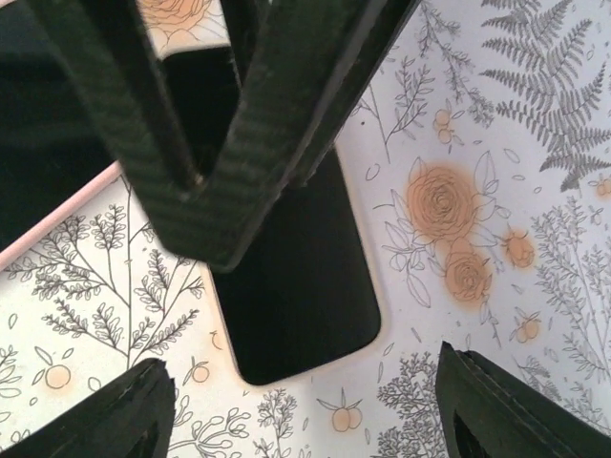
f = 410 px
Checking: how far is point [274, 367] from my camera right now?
Roughly 7.2 inches
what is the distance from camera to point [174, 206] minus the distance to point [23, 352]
Roughly -3.6 inches
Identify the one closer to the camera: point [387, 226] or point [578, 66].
Point [387, 226]
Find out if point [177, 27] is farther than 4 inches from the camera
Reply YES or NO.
YES
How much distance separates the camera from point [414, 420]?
Roughly 8.0 inches
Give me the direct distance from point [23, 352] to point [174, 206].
Roughly 5.4 inches
